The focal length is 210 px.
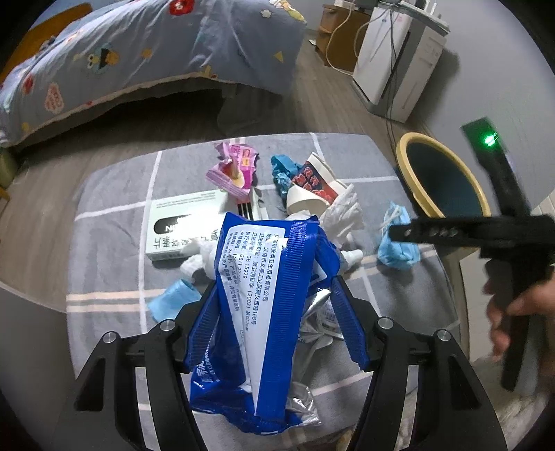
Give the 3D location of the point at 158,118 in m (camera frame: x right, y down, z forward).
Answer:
(-0.477, -0.442, 0.668)

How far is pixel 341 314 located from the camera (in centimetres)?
9.5

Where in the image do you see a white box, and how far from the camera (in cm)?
(184, 226), 21.1 cm

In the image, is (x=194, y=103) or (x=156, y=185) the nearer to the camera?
(x=156, y=185)

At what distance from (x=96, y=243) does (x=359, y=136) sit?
450 mm

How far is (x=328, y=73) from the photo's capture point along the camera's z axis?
1.068 m

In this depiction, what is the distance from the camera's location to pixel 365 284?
0.221 metres

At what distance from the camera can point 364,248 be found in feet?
0.796

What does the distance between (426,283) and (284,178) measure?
22.6 centimetres

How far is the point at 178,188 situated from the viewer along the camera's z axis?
0.254m

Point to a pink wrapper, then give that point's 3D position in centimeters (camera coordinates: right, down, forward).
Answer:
[232,167], at (-5.1, -7.1, 23.2)

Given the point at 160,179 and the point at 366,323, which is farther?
the point at 160,179

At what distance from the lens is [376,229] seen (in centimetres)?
25.7

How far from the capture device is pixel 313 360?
179 millimetres

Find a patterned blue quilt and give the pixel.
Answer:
[139,52]

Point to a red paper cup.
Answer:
(312,187)

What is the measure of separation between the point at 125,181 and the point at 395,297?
0.391 m

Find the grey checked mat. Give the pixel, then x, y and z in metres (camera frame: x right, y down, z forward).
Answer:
(111, 250), at (-0.204, 0.026, 0.203)

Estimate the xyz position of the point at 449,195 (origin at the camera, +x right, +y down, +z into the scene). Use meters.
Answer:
(0.415, -0.081, 0.391)

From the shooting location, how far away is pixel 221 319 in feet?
0.339

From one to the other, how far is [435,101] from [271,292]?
114.1cm

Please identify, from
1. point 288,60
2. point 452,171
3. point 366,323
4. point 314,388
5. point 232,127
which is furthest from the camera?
point 232,127
